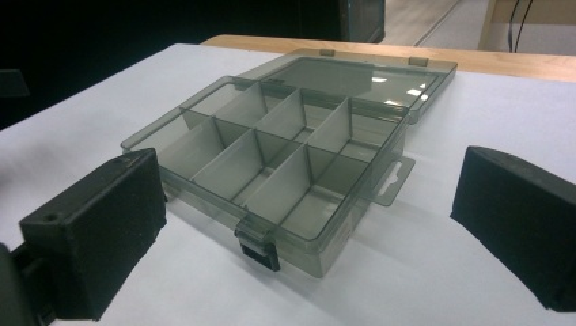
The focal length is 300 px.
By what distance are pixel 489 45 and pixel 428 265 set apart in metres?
1.599

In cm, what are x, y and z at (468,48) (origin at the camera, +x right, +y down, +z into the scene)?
(111.4, -70.8, 180.9)

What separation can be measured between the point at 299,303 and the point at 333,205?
0.232 ft

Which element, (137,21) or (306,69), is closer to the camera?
(306,69)

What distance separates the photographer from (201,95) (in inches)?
11.53

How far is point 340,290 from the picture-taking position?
6.47 inches

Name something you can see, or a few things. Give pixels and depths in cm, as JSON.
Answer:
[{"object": "lid", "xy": [352, 75], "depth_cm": 34.5}, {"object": "box", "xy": [271, 159], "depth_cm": 23.8}]

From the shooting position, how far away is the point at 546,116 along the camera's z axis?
9.33 inches

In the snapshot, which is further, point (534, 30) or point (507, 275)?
point (534, 30)

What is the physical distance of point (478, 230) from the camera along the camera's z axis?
2.96 inches

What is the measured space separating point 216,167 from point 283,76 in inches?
7.43

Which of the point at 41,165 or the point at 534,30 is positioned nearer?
the point at 41,165

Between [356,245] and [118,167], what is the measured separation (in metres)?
0.148

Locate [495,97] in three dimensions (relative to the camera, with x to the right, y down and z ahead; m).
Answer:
(0.190, -0.060, 0.269)

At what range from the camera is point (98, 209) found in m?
0.061

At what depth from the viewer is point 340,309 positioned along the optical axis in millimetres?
156

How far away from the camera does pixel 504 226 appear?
0.067m

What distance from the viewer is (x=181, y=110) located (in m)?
0.277
